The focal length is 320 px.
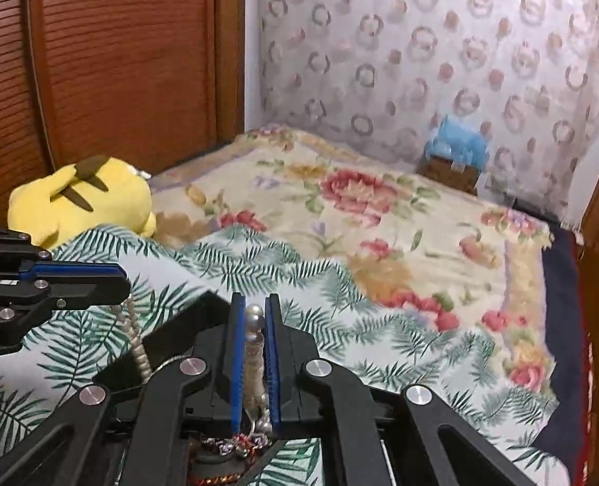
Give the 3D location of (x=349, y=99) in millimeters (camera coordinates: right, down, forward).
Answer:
(337, -893, 1882)

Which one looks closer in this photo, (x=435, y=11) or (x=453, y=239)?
(x=453, y=239)

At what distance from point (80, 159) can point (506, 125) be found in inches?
80.62

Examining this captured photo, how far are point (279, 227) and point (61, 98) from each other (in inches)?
28.64

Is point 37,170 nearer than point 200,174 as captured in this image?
Yes

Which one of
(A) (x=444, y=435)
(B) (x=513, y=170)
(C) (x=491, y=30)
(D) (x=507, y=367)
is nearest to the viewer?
(A) (x=444, y=435)

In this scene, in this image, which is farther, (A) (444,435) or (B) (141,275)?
(B) (141,275)

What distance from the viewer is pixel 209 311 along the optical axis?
0.876ft

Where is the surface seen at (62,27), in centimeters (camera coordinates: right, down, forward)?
(-60.3, -56.9, 53.0)

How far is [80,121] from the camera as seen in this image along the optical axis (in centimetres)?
72.4

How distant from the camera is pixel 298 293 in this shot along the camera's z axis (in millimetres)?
671

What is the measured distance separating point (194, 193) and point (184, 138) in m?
0.38

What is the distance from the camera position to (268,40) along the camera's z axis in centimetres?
186.5

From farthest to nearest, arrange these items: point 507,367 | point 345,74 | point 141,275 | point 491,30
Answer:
1. point 345,74
2. point 491,30
3. point 507,367
4. point 141,275

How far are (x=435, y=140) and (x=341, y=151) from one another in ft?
2.55

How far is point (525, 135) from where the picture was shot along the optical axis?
1457 millimetres

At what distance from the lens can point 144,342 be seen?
219 mm

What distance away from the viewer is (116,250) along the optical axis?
0.37 meters

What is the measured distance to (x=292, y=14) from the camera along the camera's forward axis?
1692mm

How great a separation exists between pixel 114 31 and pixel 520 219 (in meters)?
1.55

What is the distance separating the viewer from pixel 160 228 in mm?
774

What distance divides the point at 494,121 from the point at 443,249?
1187mm

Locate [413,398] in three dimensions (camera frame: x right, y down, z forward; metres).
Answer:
(0.029, 0.038, 0.070)
